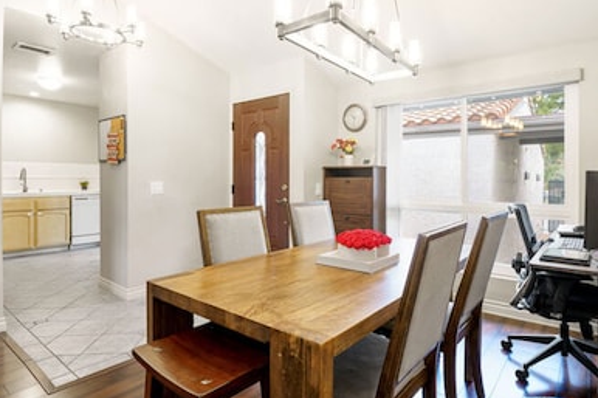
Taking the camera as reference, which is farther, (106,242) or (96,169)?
(96,169)

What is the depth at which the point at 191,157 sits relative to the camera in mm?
4224

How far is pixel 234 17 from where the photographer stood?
3428 mm

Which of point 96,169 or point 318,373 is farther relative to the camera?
point 96,169

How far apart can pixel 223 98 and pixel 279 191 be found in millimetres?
1390

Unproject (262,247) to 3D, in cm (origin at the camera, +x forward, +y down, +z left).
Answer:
(238, 29, 21)

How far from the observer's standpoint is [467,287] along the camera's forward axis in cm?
165

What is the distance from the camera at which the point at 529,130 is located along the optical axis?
3.11 m

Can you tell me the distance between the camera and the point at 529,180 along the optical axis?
313 cm

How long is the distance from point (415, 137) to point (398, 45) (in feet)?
6.68

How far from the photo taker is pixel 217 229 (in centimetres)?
217

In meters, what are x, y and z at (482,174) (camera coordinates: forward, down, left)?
(3.39, -0.25, -1.77)

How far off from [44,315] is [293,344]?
319 centimetres

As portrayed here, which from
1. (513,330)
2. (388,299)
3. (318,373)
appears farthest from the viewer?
(513,330)

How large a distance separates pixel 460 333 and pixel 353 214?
189cm

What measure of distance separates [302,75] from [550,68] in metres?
2.27

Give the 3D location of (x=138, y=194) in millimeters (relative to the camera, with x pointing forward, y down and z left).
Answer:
(3798, -75, 1568)

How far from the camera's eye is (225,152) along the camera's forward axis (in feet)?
15.0

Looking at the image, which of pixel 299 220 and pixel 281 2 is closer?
pixel 281 2

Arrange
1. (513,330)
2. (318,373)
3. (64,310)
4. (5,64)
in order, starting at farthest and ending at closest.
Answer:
(5,64)
(64,310)
(513,330)
(318,373)

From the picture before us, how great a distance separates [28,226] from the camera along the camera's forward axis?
547 centimetres

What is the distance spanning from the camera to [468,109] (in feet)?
11.2

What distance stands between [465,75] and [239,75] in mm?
2587
